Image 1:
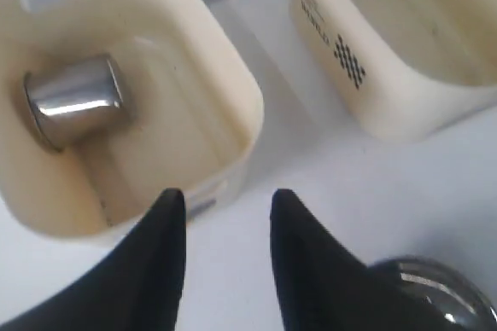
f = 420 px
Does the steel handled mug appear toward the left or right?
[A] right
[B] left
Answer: [B] left
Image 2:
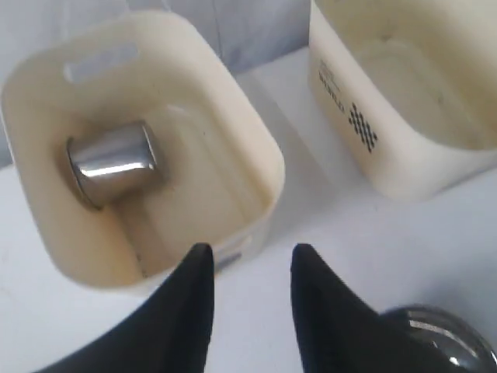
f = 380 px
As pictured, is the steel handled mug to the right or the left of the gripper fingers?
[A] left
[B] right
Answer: [A] left
